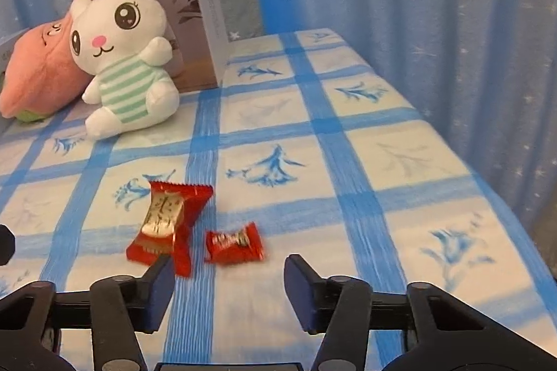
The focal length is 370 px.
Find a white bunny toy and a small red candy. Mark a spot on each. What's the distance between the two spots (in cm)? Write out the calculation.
White bunny toy: at (118, 43), depth ≈ 35.5 cm
Small red candy: at (241, 245), depth ≈ 24.0 cm
Difference across the image ≈ 22.0 cm
Depth difference = 35.5 - 24.0 = 11.5 cm
Total distance = √(difference across the image² + depth difference²) = √(22.0² + 11.5²) = 24.8 cm
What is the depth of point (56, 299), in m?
0.08
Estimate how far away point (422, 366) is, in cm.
5.3
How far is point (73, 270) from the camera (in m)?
0.26
